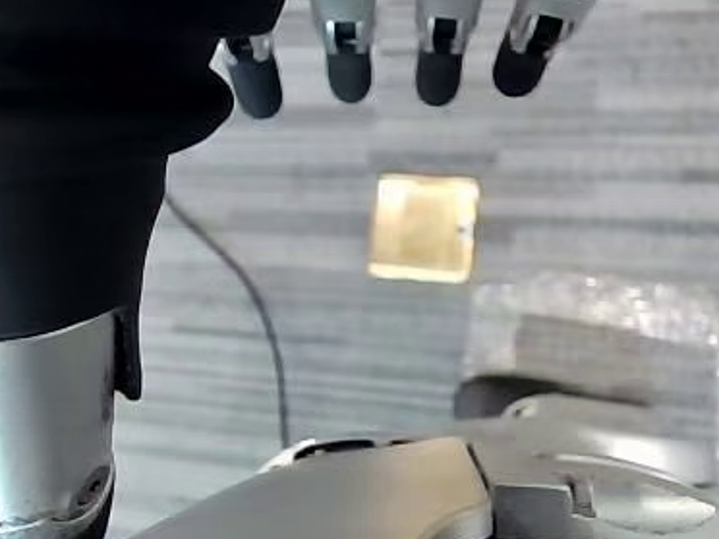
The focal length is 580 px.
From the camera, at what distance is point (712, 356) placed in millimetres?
521

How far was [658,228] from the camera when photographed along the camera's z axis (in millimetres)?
547

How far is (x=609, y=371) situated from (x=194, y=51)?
1.831 feet

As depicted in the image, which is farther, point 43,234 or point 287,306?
point 287,306

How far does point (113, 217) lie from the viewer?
0.057 m

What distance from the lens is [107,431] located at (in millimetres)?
73

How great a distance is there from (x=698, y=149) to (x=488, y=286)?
24.3cm

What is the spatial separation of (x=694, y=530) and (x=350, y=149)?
0.602 m

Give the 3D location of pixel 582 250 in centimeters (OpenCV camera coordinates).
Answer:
(21.8, -2.0, 56.2)

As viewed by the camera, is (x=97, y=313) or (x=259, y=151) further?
(x=259, y=151)

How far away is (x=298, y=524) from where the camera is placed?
0.227 ft

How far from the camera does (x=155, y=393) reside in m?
0.663

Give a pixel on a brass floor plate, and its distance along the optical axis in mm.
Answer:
(426, 226), 612 mm

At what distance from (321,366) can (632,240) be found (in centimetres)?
33.5

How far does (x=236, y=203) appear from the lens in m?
0.679

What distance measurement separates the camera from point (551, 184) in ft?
1.909

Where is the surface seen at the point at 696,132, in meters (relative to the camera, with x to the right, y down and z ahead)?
(0.329, -0.135, 0.553)

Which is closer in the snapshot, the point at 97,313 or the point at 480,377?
the point at 97,313
